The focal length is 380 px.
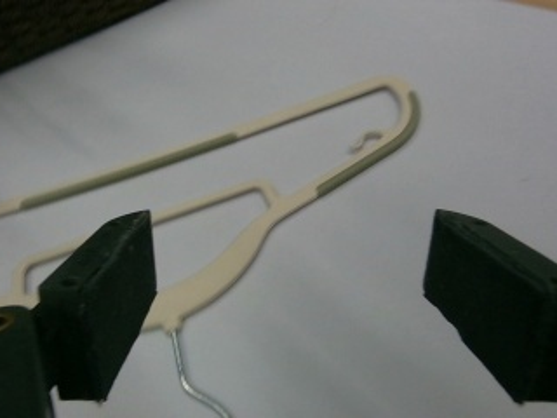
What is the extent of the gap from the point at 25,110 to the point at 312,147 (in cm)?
24.4

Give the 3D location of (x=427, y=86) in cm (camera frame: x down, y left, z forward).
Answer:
(-9.2, -11.2, 29.1)

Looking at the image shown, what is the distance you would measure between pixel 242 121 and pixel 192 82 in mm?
73

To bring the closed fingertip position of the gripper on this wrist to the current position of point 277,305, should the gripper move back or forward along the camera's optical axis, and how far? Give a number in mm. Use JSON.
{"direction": "forward", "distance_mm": 69}

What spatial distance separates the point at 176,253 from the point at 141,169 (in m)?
0.08

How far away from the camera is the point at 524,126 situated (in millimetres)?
255

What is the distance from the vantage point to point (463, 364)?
161 mm

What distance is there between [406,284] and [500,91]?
18.3 cm

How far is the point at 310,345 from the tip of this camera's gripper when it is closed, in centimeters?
7.9

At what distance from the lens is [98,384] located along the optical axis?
0.07 m

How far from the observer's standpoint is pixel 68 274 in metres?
0.07

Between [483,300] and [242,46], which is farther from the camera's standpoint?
[242,46]

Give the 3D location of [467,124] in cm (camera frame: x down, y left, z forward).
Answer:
(-5.7, -12.6, 26.0)

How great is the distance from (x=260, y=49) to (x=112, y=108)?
0.466 ft

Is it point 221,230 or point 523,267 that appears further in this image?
point 221,230

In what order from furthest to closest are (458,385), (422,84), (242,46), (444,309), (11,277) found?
(242,46) > (422,84) > (11,277) > (458,385) > (444,309)

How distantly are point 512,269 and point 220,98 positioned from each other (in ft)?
0.86

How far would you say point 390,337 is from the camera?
17.0 cm

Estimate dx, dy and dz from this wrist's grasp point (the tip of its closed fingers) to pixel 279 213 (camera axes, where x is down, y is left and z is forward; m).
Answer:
(-0.004, 0.002, 0.105)

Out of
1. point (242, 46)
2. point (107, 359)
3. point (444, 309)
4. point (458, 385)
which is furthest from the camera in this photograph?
point (242, 46)

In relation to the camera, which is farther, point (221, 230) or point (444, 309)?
point (221, 230)

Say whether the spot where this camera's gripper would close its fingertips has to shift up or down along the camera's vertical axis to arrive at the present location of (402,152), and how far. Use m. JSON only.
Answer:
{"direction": "up", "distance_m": 0.043}

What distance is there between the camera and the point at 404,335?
17.0 centimetres

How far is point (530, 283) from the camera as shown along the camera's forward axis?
2.71 inches

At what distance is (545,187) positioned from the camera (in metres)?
0.22

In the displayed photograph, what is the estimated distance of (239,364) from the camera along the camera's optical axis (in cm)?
16.5

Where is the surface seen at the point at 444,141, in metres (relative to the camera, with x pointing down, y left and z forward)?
(-0.043, -0.107, 0.250)
